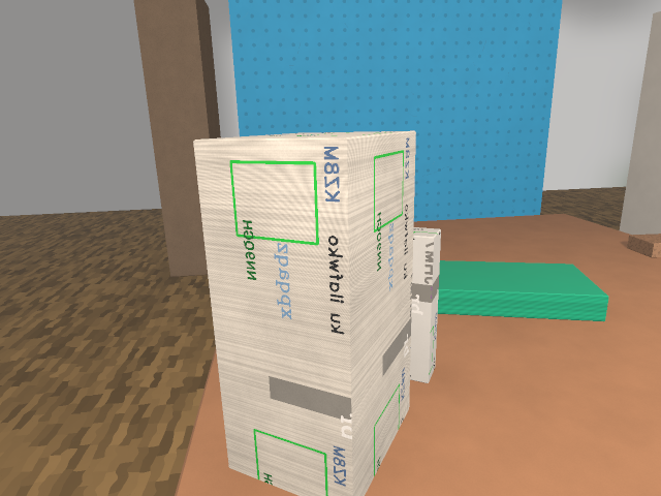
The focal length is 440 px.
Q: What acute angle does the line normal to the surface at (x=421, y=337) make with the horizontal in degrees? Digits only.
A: 0
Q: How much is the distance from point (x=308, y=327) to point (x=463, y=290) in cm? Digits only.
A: 29
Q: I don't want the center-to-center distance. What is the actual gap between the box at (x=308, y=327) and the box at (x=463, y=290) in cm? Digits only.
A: 15
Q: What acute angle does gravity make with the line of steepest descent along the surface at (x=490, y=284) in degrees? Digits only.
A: 90
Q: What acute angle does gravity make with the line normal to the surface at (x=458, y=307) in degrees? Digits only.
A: 90
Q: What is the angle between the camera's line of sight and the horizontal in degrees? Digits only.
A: 16
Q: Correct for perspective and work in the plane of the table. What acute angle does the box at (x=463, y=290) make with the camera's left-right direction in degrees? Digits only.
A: 10
